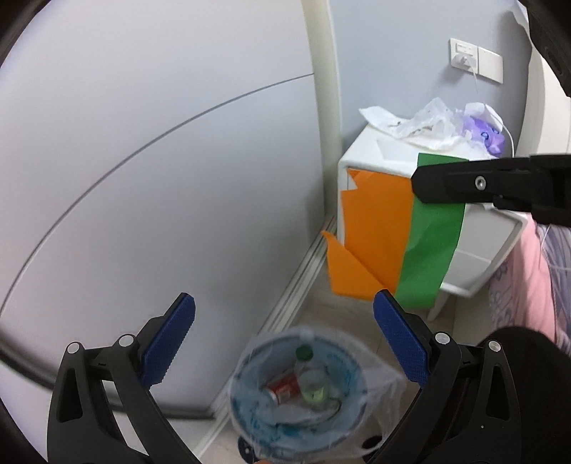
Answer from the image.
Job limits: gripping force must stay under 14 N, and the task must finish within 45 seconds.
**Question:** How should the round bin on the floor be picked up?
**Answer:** Grip the rim gently, keeping it upright

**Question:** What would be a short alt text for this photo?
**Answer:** Gripper above a lined waste bin

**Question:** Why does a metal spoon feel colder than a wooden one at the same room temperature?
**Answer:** Metal conducts heat away from your hand faster than wood does.

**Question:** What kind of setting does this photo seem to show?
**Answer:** A corner of a room indoors

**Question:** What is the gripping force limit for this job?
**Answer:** 14 N

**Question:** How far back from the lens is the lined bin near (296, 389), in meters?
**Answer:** 0.411 m

